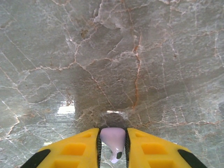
depth at the table at 147,52 - 7.0 cm
dist the lilac earbud at 112,139 to the table at 147,52 - 5.6 cm
viewer distance to the lilac earbud at 112,139 - 8.5 cm
line length pixel 89,102 to pixel 65,78 - 2.0 cm
measured depth of pixel 89,102 - 8.3 cm
